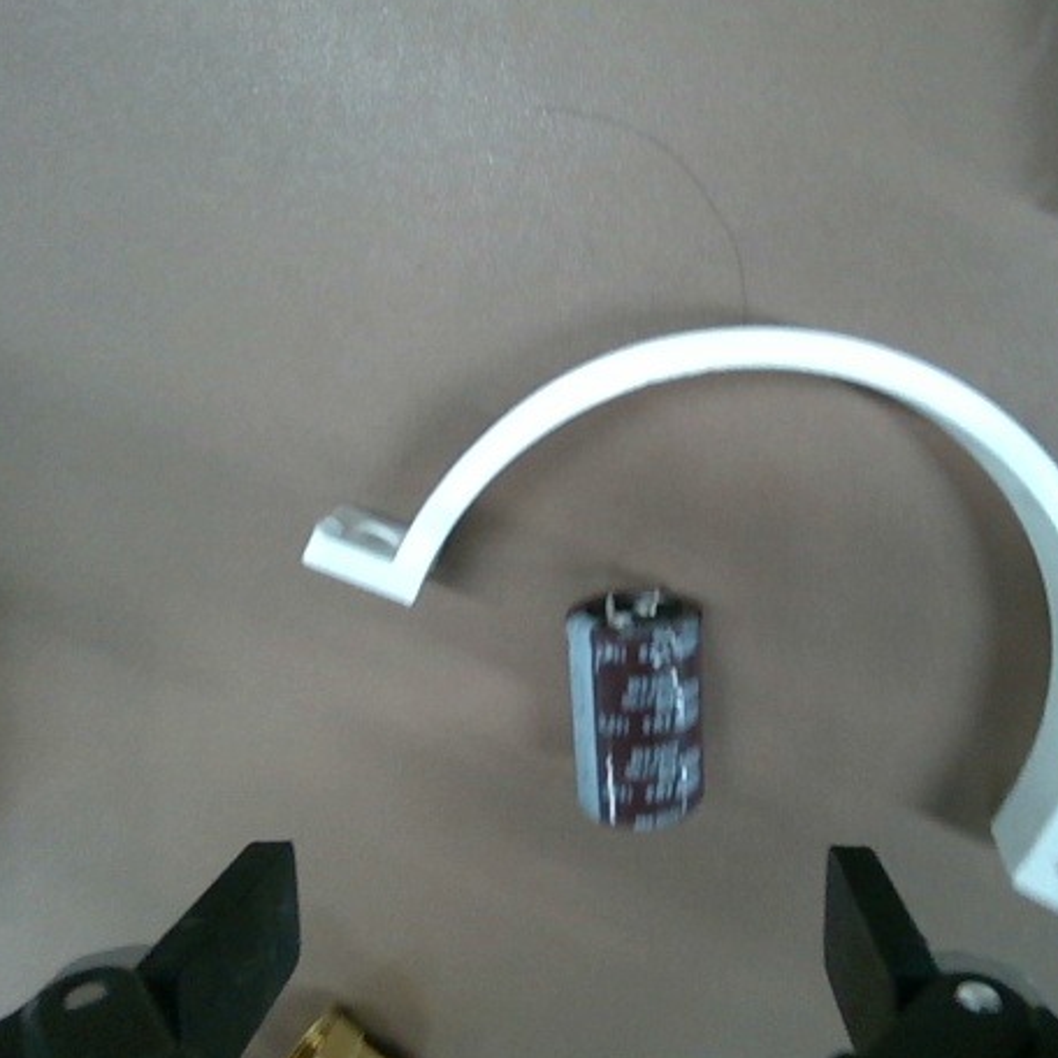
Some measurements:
[request] Horizontally, relative to the white curved plastic hook, is the dark cylindrical electrolytic capacitor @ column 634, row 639 left or right in the picture?
[reply] Right.
[request] Does the dark cylindrical electrolytic capacitor measure less than 60 millimetres in width? True or false?
[reply] True.
